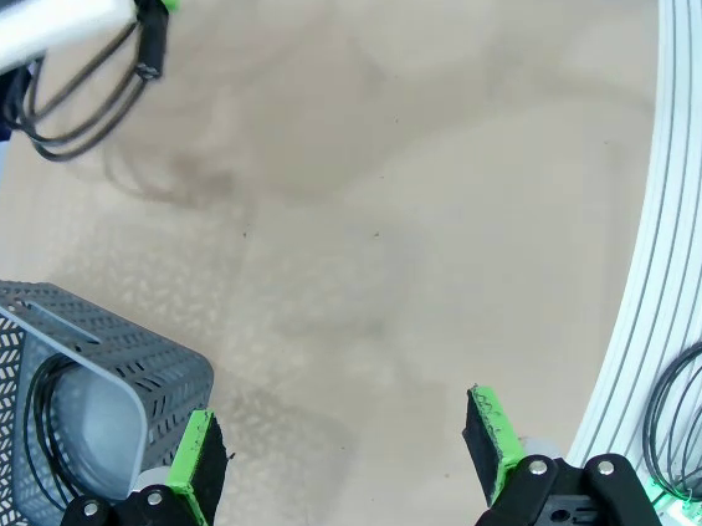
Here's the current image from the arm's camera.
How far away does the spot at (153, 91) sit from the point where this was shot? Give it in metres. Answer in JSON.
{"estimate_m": 0.350}
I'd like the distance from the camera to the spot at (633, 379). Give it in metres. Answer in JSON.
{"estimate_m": 0.462}
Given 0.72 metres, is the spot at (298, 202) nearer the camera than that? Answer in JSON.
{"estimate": true}
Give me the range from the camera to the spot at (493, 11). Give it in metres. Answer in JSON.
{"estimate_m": 0.329}
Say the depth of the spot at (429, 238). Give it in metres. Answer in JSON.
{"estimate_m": 0.332}
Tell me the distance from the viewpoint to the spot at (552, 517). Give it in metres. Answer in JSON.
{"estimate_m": 0.087}
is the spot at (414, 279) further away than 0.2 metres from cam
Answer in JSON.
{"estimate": true}
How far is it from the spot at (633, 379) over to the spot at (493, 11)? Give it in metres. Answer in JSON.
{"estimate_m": 0.440}
